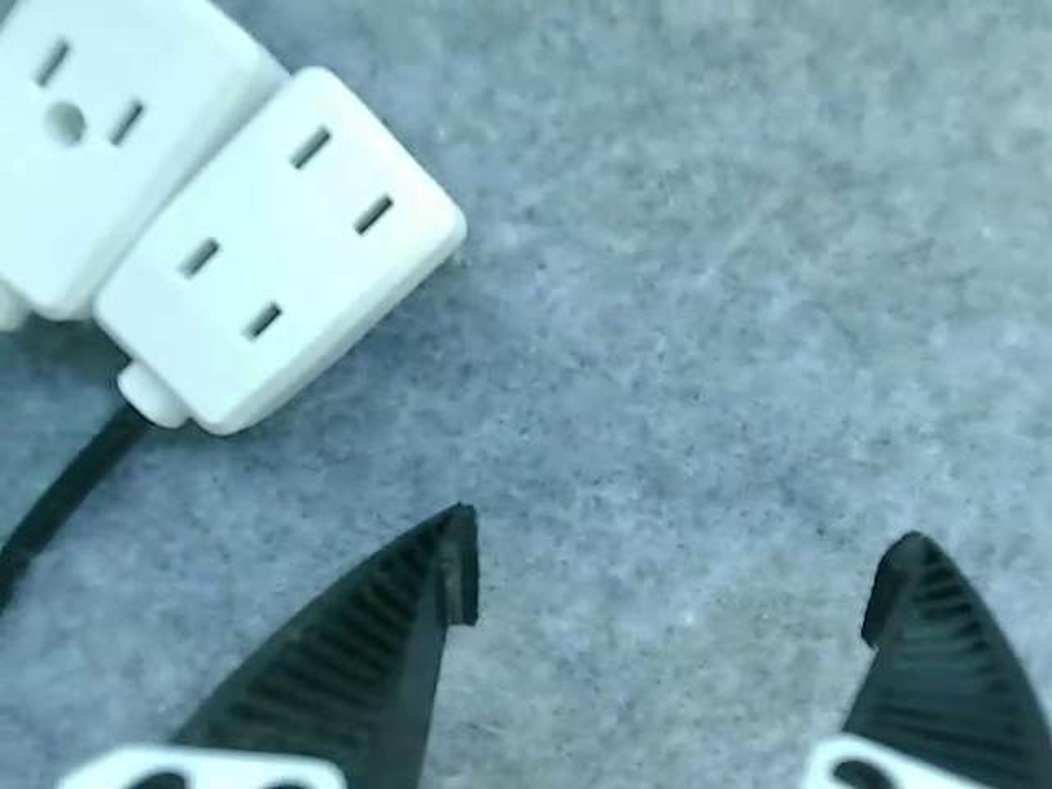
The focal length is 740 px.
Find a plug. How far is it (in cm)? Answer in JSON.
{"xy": [313, 222], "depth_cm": 10.0}
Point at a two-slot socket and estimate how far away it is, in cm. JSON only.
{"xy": [304, 155], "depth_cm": 10.0}
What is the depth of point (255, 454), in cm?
12.1
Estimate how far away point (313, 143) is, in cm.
9.9
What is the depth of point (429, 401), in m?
0.120
